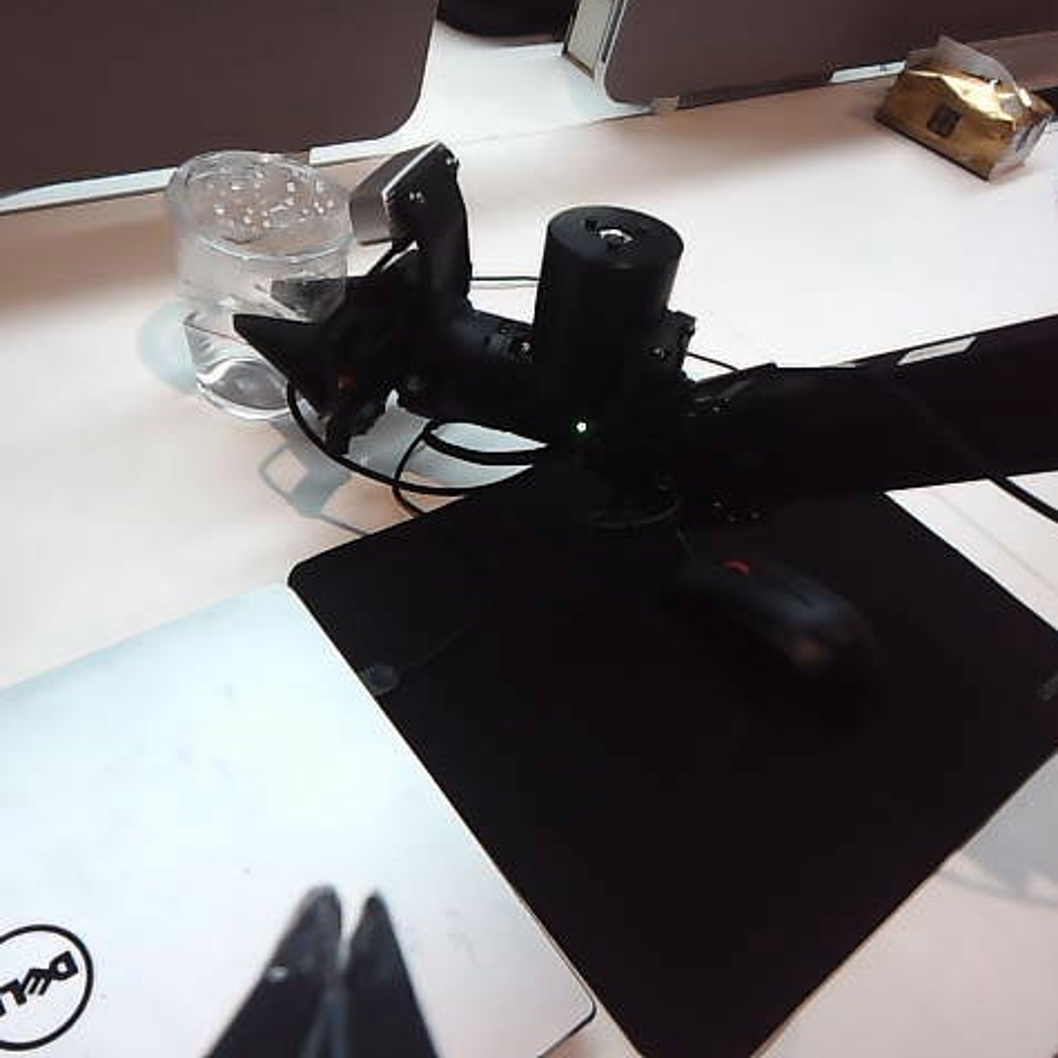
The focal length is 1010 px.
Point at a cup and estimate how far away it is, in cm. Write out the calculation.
Position in the image: (257, 281)
Edges: (180, 293), (346, 274)
Apparent size = √((346 - 180)² + (293 - 274)²) = 167 px
Actual size ≈ 8.6 cm
Depth = focal length · actual size / apparent size = 1010 · 8.6 / 167 = 52.0 cm
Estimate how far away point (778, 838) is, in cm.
44.9
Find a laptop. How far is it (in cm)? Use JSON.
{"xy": [50, 880], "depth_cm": 36.3}
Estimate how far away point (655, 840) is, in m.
0.436
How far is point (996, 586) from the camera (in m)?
0.593
